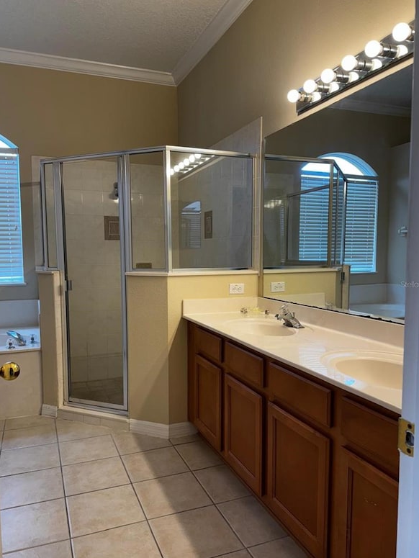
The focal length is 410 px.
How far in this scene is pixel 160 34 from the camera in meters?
3.31

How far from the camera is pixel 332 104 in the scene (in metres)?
2.11

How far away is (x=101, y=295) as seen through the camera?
3297mm

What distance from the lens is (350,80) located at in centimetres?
197

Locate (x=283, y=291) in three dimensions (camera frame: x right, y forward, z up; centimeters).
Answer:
(48, 266, -8)

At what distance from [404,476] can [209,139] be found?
320cm

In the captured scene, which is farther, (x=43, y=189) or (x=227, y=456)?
(x=43, y=189)

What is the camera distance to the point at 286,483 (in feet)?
5.68

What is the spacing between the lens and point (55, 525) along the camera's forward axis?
1916mm

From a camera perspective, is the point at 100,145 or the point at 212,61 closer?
the point at 212,61

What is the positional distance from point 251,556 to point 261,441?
0.46 m

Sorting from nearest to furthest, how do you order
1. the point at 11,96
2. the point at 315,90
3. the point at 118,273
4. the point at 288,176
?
the point at 315,90 < the point at 288,176 < the point at 118,273 < the point at 11,96

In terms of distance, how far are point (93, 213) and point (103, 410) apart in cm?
157

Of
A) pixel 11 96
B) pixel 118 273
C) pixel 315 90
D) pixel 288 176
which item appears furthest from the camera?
pixel 11 96

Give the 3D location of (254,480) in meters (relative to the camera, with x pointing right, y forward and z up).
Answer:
(0.22, 1.97, -0.97)

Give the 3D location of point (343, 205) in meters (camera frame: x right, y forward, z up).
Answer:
(0.68, 2.11, 0.38)

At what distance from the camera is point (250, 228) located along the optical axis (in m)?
2.94

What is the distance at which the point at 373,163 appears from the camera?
1.90m

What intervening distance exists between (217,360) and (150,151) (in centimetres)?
145

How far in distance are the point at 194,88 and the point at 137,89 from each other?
24.9 inches

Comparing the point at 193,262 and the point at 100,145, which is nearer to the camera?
the point at 193,262

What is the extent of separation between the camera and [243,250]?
2.99m

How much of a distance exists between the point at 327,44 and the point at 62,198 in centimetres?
213
